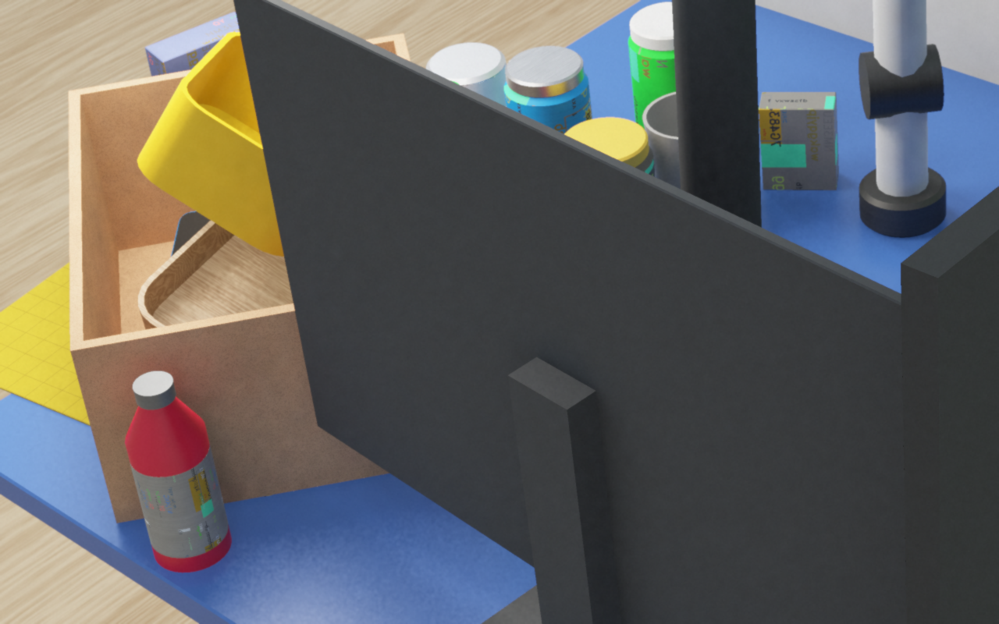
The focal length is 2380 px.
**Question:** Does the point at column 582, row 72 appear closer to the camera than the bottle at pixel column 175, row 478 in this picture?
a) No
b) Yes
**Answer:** a

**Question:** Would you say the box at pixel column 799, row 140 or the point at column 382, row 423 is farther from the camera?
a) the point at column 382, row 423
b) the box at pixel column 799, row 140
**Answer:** b

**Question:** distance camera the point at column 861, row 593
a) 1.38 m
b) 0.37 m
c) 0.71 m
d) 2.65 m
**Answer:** a

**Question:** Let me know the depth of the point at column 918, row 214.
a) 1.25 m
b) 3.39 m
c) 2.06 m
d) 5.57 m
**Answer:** c

